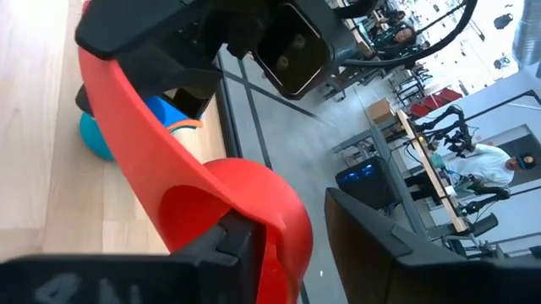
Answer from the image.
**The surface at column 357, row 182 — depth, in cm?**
281.4 centimeters

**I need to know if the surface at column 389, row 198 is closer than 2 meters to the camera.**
No

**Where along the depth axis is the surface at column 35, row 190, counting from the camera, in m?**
0.248 meters

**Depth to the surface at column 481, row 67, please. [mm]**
3967 millimeters

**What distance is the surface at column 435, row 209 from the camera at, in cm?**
329.4 centimeters

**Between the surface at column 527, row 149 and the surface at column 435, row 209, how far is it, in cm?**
143.7 centimeters

